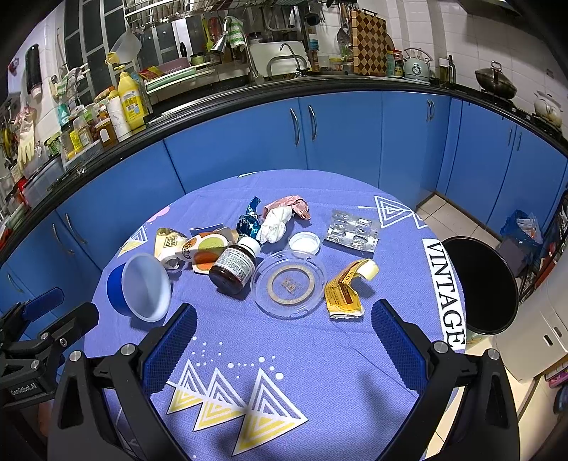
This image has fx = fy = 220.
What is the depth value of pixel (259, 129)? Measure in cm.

52.0 centimeters

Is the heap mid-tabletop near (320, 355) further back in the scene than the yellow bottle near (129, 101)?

no

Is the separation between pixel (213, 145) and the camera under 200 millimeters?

no

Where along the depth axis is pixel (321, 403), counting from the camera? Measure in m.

0.155 meters

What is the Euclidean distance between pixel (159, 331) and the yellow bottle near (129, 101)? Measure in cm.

86.5 centimeters

